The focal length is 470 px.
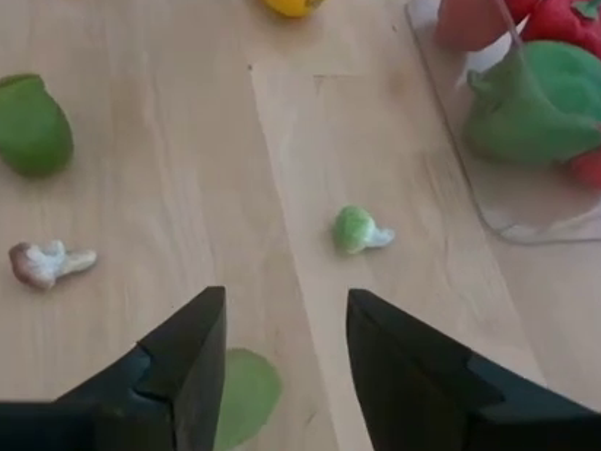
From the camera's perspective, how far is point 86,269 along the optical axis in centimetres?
23.6

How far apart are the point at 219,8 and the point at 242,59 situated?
1.93 inches

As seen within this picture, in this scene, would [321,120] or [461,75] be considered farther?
[461,75]

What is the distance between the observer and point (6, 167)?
24.3cm

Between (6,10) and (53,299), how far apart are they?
0.642 feet

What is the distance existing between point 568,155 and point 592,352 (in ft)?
0.422

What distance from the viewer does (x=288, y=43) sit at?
1.150ft

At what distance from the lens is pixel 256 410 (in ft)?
0.660

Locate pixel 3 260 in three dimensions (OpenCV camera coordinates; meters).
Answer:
(-0.150, 0.018, 0.224)

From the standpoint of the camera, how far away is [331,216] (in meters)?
0.301

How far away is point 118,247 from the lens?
0.247 m

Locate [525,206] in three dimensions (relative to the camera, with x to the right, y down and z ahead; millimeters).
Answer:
(161, -14, 359)

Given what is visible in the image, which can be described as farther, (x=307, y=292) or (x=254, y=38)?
(x=254, y=38)

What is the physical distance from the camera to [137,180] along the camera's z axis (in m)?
0.266

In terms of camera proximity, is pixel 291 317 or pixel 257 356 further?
pixel 291 317

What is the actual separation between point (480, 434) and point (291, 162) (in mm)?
258

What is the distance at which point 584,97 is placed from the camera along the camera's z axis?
0.308 m
